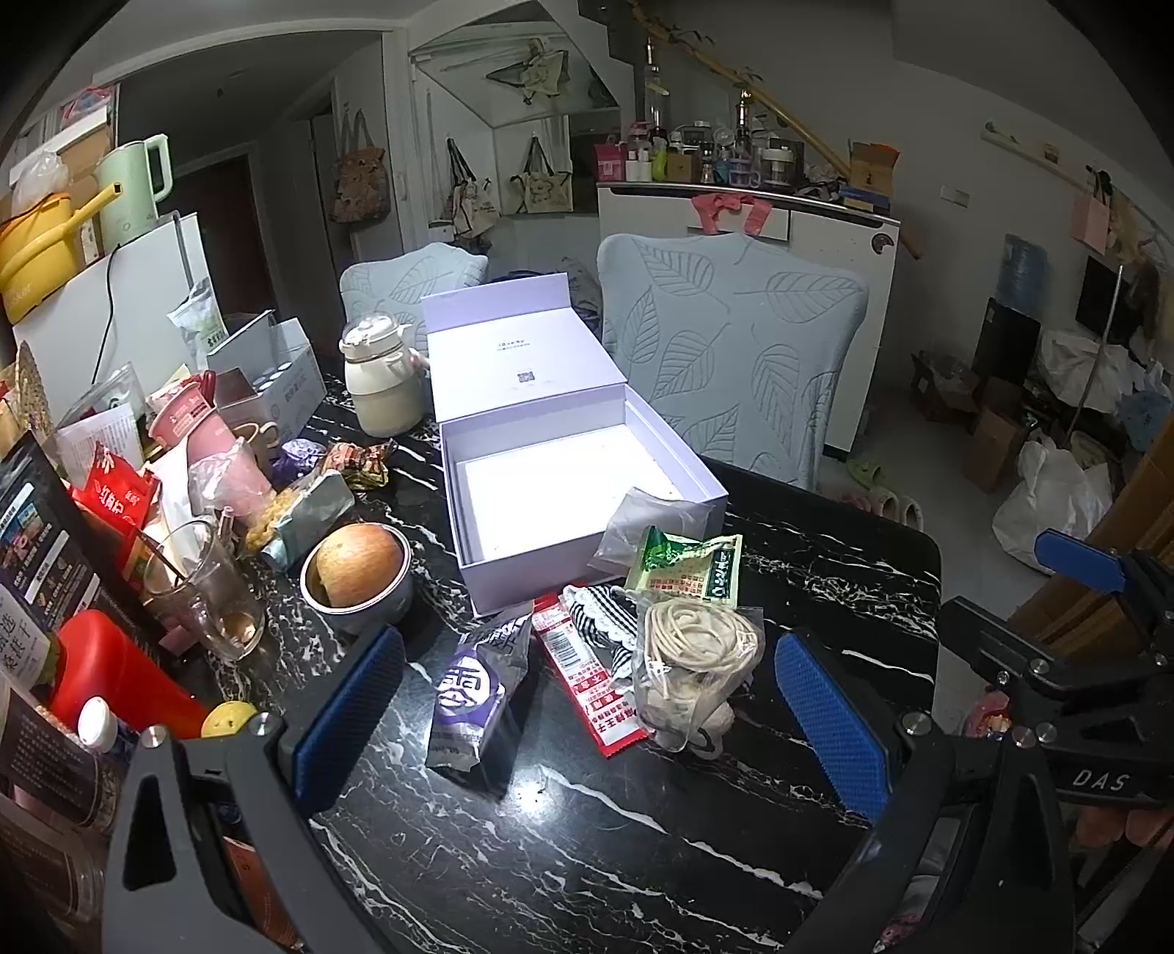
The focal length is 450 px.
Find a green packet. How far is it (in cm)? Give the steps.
Location: (670, 564)
Endpoints: (635, 561), (738, 570)
Size in the image = sqrt((738 - 635)^2 + (570 - 561)^2) = 103 px
Actual size: about 7.0 cm
Depth = focal length * actual size / size in the image = 450 * 7.0 / 103 = 30.6 cm
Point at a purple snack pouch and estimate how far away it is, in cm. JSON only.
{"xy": [491, 660], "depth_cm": 27.7}
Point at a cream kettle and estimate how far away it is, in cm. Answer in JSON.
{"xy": [381, 372], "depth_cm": 50.1}
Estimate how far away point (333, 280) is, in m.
2.563
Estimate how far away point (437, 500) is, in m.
0.463
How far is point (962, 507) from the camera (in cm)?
140.2
